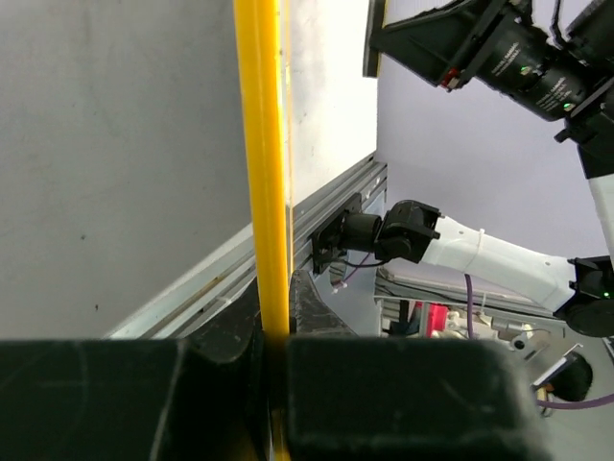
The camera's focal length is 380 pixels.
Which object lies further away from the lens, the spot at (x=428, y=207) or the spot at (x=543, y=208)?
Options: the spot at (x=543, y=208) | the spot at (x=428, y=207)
the spot at (x=543, y=208)
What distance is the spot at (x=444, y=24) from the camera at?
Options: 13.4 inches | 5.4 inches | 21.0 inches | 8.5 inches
13.4 inches
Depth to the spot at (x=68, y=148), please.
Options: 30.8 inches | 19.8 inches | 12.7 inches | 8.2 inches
8.2 inches
